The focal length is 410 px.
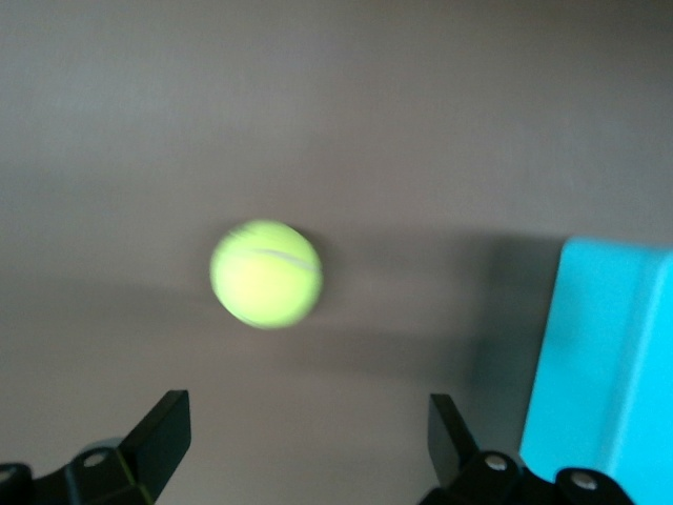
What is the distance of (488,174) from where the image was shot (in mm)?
288

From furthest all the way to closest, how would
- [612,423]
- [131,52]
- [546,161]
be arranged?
[546,161]
[131,52]
[612,423]

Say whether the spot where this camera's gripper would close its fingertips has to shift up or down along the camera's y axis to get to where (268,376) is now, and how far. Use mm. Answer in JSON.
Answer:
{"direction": "down", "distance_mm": 33}

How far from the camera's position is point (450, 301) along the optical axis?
306 millimetres

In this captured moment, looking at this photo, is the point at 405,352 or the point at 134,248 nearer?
the point at 134,248

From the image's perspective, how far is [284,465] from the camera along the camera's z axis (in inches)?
12.81

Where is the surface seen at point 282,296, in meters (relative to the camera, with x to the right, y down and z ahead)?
(-0.036, 0.026, 0.257)

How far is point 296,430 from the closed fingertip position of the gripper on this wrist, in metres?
0.177

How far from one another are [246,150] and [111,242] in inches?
4.55

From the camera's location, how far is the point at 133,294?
0.962 feet

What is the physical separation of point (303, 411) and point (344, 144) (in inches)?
8.05

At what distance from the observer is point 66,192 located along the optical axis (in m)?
0.277

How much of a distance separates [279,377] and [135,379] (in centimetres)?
10.9

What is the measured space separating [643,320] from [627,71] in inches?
6.97

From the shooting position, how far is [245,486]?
0.327 meters

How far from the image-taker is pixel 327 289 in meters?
0.299

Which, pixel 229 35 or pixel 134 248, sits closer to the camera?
pixel 229 35

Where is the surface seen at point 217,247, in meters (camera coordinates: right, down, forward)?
(-0.087, -0.005, 0.289)

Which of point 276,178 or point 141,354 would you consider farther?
point 141,354

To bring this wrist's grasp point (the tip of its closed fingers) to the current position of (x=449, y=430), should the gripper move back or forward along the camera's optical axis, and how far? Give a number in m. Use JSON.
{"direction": "back", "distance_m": 0.044}

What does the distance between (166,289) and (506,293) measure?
0.251 metres

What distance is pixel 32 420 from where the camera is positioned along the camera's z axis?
1.010ft

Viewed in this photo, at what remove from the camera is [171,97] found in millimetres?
269

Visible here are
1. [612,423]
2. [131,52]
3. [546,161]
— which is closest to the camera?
[612,423]

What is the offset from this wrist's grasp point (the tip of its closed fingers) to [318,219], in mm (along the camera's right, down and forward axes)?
(-4, -84, 125)

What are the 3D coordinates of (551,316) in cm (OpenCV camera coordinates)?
(16.0, 4.7, 30.5)

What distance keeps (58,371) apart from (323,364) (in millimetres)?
198
